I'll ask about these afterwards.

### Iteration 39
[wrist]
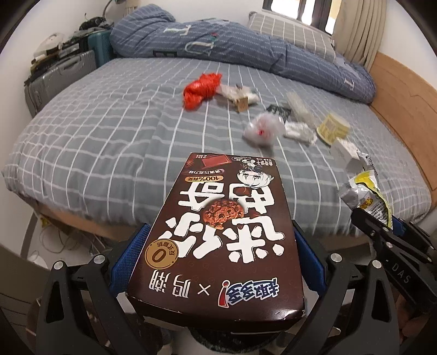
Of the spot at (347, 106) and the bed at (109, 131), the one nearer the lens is the bed at (109, 131).
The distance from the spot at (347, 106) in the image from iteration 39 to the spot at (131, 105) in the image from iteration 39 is 111 centimeters.

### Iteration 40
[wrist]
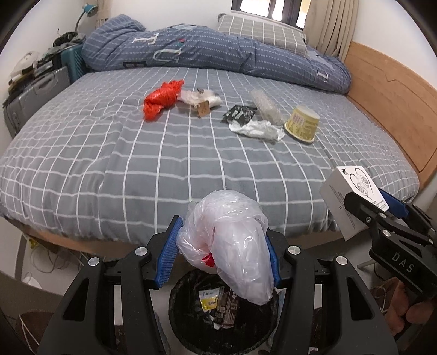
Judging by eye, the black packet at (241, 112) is 38 centimeters from the camera.
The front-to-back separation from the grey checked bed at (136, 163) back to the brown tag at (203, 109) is 13 centimeters.
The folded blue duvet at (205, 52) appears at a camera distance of 68 centimeters.
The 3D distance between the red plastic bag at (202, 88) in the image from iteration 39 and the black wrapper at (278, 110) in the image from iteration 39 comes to 20 centimeters.
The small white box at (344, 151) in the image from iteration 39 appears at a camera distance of 27 centimeters.

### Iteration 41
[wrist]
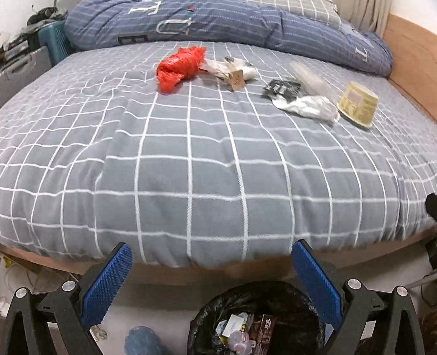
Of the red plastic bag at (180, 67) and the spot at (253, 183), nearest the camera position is the spot at (253, 183).
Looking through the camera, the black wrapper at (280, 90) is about 32 centimeters away.
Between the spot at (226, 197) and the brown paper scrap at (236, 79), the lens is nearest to the spot at (226, 197).

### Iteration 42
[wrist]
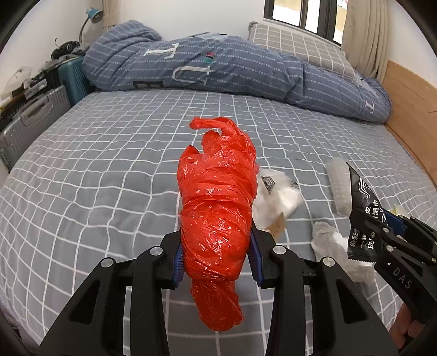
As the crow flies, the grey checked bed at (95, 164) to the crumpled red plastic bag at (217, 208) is 30 centimeters.

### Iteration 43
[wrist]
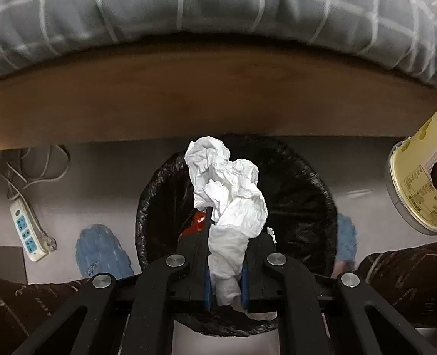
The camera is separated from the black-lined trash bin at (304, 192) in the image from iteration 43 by 35 centimeters.
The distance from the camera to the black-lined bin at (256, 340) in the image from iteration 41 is 38 centimeters.
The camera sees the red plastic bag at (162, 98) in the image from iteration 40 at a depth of 32 centimeters.
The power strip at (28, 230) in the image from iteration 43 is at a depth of 46 centimeters.
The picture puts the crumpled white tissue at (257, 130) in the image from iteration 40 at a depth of 32 centimeters.
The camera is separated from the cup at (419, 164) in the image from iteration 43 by 12 centimeters.
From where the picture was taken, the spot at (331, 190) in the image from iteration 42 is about 26 centimeters away.
